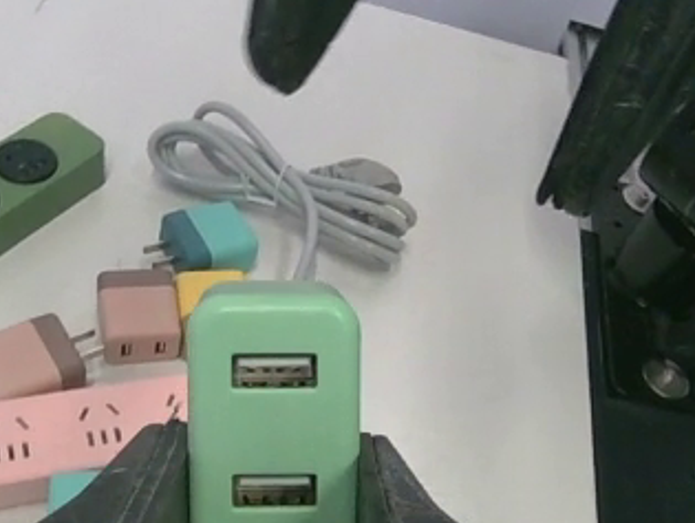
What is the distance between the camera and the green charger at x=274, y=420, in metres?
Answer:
Somewhere near 0.124 metres.
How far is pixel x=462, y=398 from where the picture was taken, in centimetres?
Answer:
It's roughly 49.4 centimetres from the lens.
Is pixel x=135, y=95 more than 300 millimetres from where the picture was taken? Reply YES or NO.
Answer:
YES
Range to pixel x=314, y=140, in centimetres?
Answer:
Estimated at 61.7 centimetres.
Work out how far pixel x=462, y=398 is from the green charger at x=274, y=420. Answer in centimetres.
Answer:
Roughly 38.3 centimetres.
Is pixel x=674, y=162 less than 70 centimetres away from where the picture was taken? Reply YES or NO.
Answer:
YES
